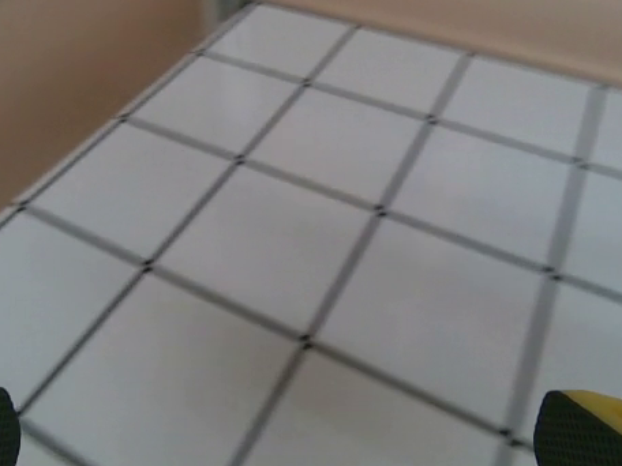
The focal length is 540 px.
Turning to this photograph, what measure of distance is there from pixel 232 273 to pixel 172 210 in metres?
0.063

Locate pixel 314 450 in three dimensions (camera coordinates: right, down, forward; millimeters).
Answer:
(1, 95, 238)

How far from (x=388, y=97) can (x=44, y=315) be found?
0.281m

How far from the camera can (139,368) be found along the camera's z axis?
259mm

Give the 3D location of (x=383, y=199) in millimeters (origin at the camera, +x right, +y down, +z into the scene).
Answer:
(45, -21, 339)

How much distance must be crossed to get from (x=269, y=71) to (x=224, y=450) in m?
0.297

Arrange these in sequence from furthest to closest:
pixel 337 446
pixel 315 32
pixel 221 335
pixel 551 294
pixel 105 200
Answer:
pixel 315 32
pixel 105 200
pixel 551 294
pixel 221 335
pixel 337 446

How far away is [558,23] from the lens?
440mm

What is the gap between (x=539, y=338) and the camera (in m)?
0.278

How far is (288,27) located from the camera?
47.6 cm

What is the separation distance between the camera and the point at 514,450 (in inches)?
9.52

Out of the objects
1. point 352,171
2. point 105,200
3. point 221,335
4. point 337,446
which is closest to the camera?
point 337,446

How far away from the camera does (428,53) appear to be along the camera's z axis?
0.451m

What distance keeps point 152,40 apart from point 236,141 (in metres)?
0.154

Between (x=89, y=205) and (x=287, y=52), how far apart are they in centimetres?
21.7

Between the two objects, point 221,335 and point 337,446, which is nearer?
point 337,446

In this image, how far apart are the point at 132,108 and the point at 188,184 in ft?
0.323

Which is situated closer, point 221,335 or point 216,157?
point 221,335

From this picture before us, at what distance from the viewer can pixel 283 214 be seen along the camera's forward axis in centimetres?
32.9

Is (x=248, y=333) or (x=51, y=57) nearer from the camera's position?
(x=248, y=333)

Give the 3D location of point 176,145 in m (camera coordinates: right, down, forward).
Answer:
(-0.094, -0.061, 0.369)

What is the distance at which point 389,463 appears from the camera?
23.5cm

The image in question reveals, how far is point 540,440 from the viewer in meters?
0.097
